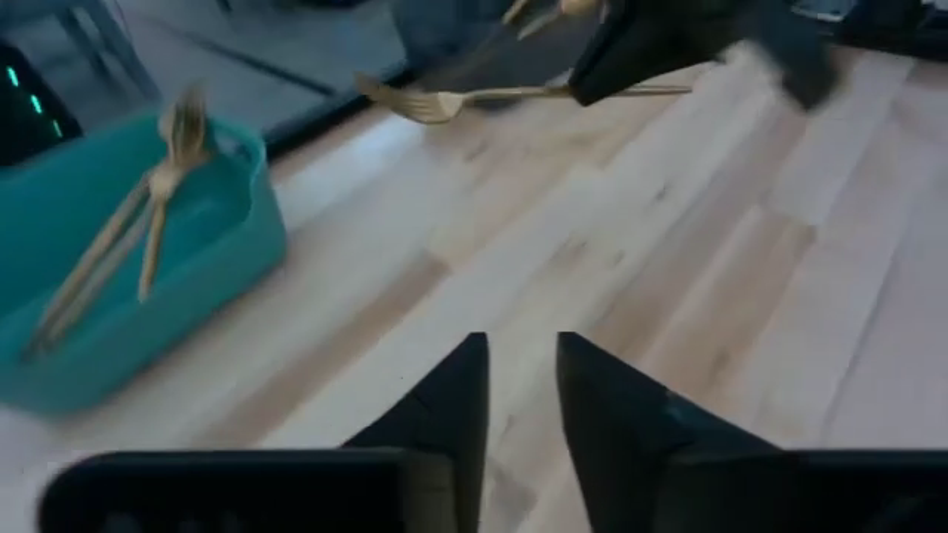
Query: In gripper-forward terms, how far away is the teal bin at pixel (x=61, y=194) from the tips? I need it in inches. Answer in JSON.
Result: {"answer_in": 9.1}
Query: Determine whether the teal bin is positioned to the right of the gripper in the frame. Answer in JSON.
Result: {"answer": false}
